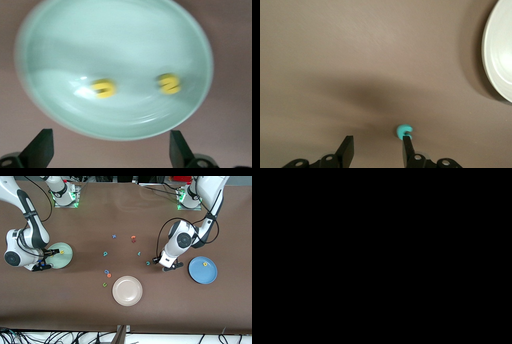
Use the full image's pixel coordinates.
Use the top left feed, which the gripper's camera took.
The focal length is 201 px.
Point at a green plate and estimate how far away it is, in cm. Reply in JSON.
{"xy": [115, 25], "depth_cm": 19.9}
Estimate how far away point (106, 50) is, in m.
0.22
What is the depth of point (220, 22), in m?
0.20
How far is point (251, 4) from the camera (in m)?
0.19
